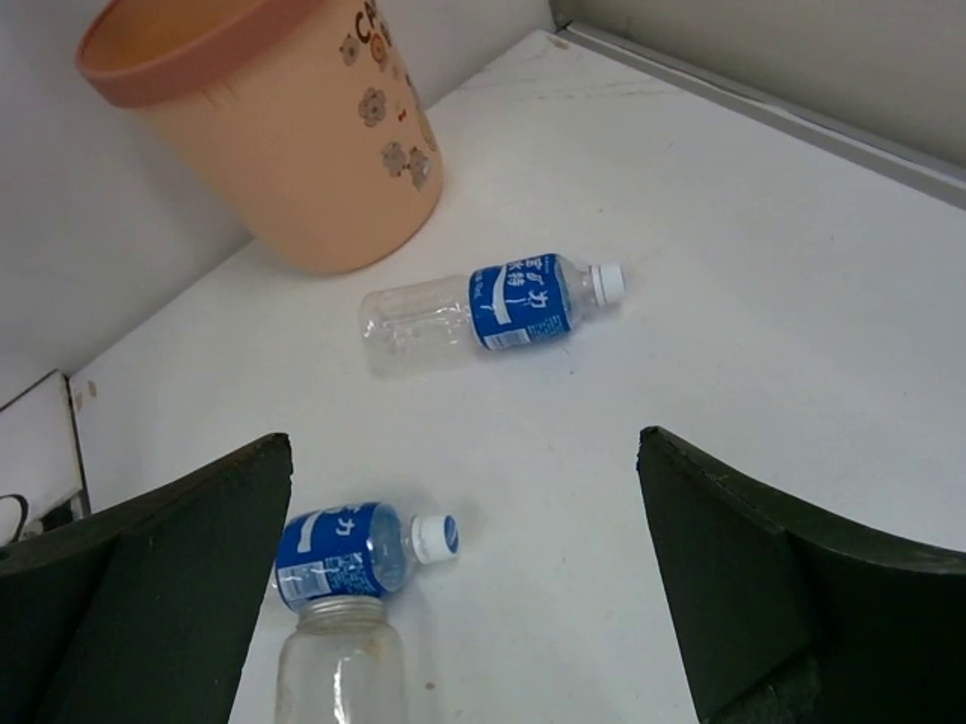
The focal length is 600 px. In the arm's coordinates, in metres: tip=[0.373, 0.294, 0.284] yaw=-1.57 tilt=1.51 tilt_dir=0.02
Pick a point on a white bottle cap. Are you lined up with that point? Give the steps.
White bottle cap: pixel (433, 531)
Spot straight below the gripper: (613, 647)
Gap right in the image ≈ -0.097 m
Gap up in the image ≈ 0.067 m
Image right, in the arm's axes = (cos(yaw), sin(yaw)) = (cos(-1.57), sin(-1.57)) = (0.001, -1.000)
Image up, in the arm's axes = (-sin(yaw), cos(yaw)) = (1.000, 0.001)
Move = gap right × image right + gap up × image up = -0.097 × (0.001, -1.000) + 0.067 × (1.000, 0.001) = (0.067, 0.097) m
Goal = tip + move = (0.373, 0.294) + (0.067, 0.097) = (0.440, 0.391) m
Length of the move = √(0.067² + 0.097²) = 0.118 m
Lined up (within 0.02 m)? 0.118 ≥ 0.02, so no
